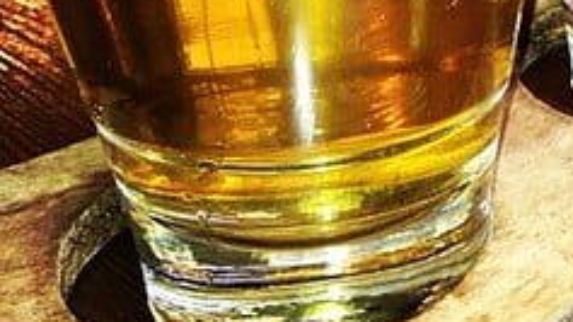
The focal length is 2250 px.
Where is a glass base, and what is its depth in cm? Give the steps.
Location: (303, 282)
Edges: (151, 308), (482, 248)
Span in the image = √((482 - 151)² + (308 - 248)²) = 336 px
Real span ≈ 5.3 cm
Distance from the camera = focal length × real span / span in the image = 2250 × 5.3 / 336 = 35.5 cm
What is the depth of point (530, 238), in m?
0.376
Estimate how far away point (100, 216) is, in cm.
39.2
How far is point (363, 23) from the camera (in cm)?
33.5
